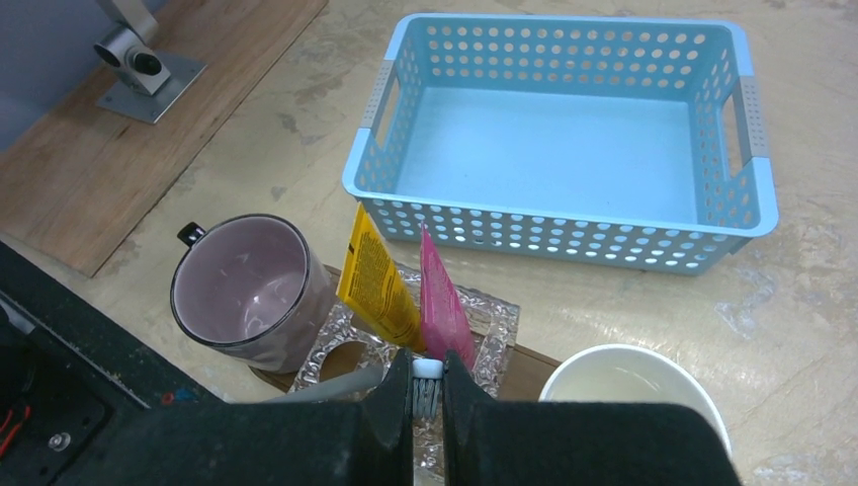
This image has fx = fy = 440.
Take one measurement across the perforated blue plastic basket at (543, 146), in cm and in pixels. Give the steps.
Real size ≈ 29.7 cm
Edge pixels: (357, 131), (766, 150)
Size in the image = √((766 − 357)² + (150 − 131)²) = 409 px
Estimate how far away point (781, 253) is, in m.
0.350
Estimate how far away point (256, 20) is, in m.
0.563
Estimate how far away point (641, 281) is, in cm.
35.3
